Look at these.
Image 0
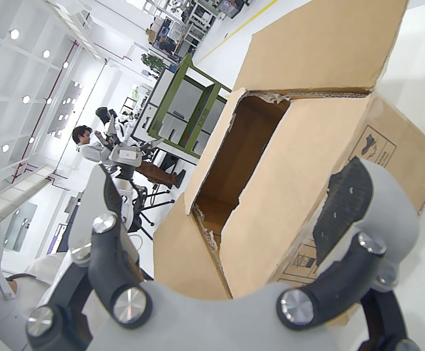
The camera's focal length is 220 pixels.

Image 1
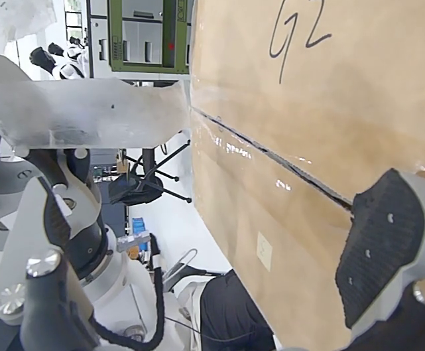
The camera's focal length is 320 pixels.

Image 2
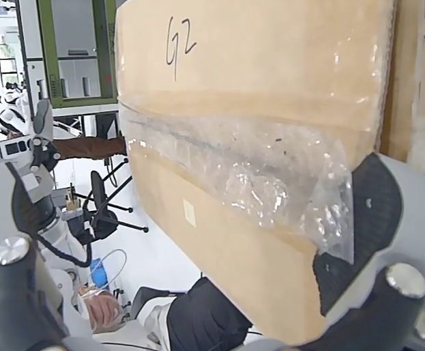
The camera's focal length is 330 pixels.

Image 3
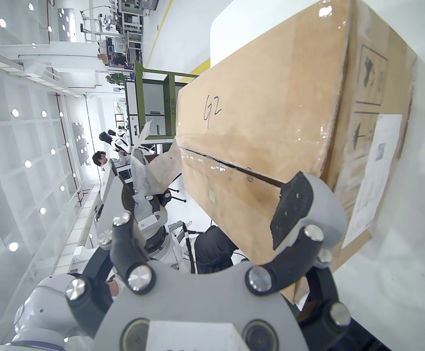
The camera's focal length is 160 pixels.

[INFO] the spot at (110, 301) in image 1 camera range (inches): 11
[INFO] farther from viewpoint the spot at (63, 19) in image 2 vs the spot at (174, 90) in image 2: spot at (63, 19) in image 2
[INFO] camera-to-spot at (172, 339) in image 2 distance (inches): 38
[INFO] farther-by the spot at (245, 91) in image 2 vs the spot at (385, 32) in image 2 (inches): 2
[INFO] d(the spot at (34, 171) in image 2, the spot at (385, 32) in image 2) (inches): 15
